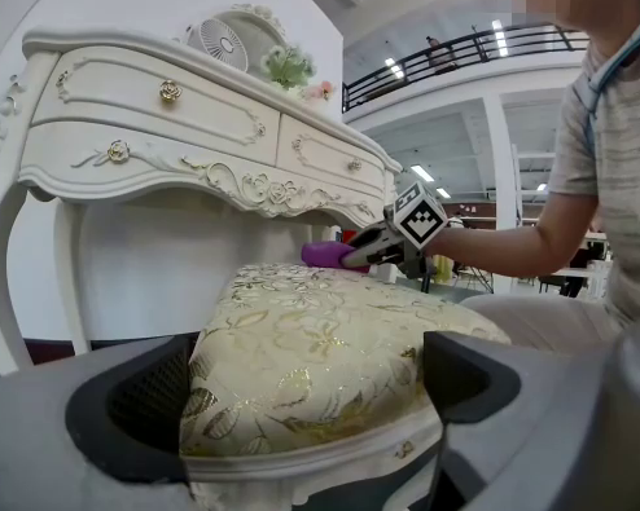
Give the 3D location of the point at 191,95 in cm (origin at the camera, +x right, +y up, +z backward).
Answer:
(-19.0, 23.9, -20.3)

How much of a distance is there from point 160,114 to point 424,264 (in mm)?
483

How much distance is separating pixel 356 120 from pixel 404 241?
3442mm

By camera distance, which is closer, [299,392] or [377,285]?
[299,392]

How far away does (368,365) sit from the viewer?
3.71 inches

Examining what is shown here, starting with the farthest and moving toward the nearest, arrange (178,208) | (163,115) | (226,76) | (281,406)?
(178,208)
(226,76)
(163,115)
(281,406)

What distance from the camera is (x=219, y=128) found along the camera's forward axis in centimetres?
25.2

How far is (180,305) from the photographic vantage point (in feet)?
1.98

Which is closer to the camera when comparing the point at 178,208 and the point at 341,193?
the point at 341,193

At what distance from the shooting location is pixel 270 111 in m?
0.31

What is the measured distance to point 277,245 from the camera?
86.4 centimetres

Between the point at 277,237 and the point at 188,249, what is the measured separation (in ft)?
1.24

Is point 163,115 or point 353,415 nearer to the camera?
point 353,415

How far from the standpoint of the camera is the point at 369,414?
80mm

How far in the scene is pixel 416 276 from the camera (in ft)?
1.15

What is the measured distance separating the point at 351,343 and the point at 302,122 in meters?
0.42

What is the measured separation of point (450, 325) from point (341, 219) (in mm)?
385

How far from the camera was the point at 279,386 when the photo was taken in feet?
0.26

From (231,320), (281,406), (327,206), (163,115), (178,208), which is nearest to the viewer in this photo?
(281,406)

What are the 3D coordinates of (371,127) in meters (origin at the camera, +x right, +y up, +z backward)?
(0.820, 2.000, -2.672)

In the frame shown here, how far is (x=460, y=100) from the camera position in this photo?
1.67 meters

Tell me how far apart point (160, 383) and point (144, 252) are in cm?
65.7

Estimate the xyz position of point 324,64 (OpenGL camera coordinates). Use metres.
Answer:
(0.039, 1.102, -0.840)
